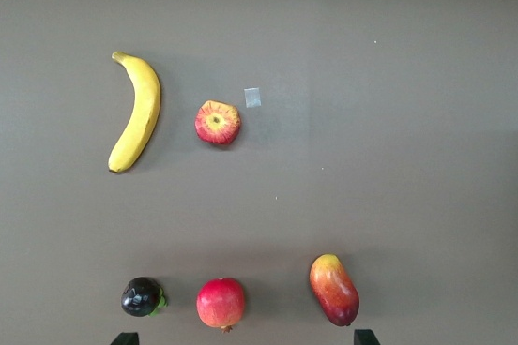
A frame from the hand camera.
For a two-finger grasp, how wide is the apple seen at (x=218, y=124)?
roughly 6.9 cm

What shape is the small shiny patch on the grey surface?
Roughly square

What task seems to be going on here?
Picking up or sorting produce

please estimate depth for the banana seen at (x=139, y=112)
roughly 56.4 cm

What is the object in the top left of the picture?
A banana

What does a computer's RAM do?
It temporarily holds the data and programs the computer is using so they can be reached quickly.

